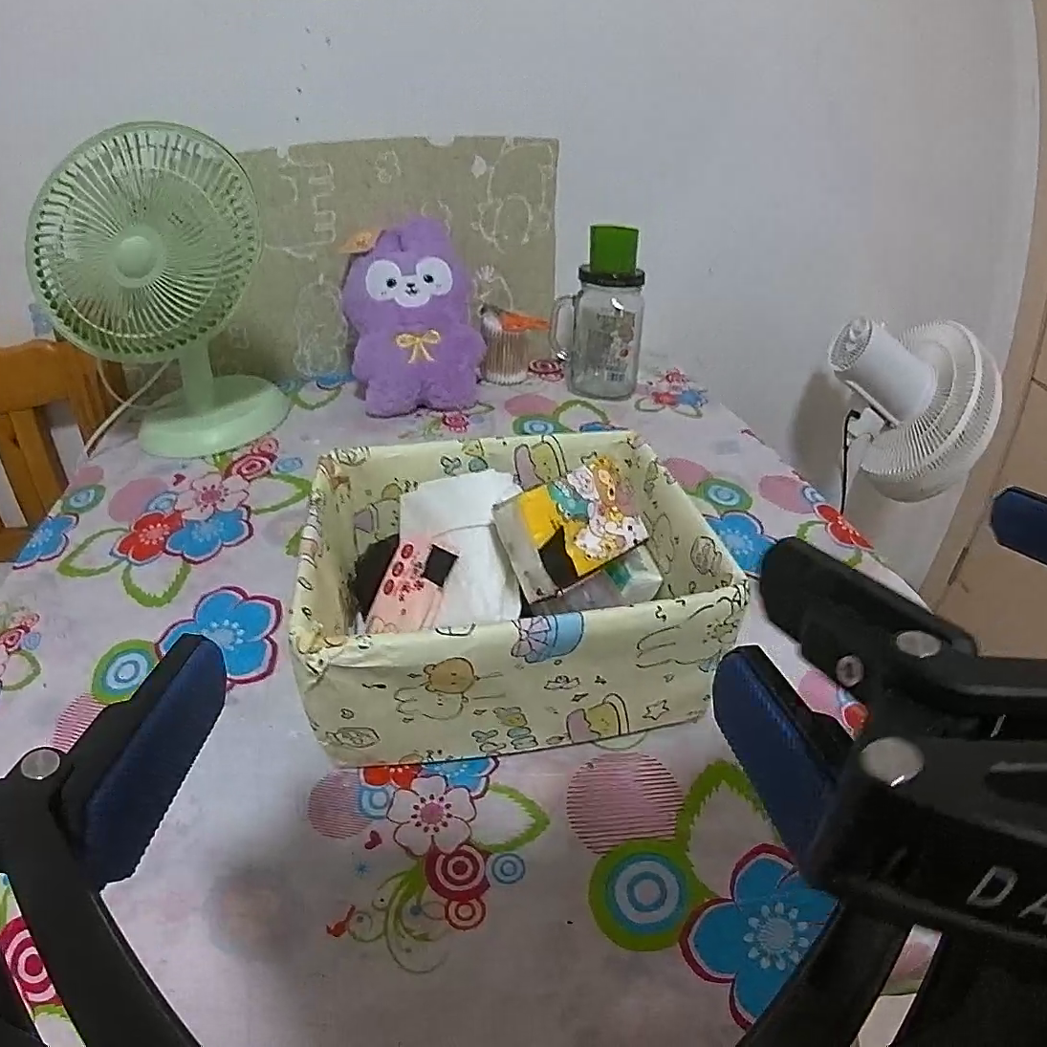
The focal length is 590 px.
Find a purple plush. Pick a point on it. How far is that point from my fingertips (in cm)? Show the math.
Where the fingertips would meet: at (464, 625), depth: about 13.1 cm
Purple plush: at (413, 331), depth: about 58.2 cm
Forward = object depth - fingertip depth = 58.2 - 13.1 = 45.1 cm
Right of the fingertips: about -5.3 cm
Down from the fingertips: about -17.7 cm
Total distance = sqrt(forward^2 + right^2 + down^2) = sqrt(45.1^2 + (-5.3)^2 + (-17.7)^2) = 48.7 cm
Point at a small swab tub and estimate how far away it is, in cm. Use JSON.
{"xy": [509, 350], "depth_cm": 65.4}
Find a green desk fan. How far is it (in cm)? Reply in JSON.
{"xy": [145, 264], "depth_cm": 40.1}
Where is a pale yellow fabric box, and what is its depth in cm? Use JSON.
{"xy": [509, 685], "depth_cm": 23.3}
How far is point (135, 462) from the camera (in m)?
0.54
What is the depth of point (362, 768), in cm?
26.5
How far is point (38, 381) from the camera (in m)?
0.61
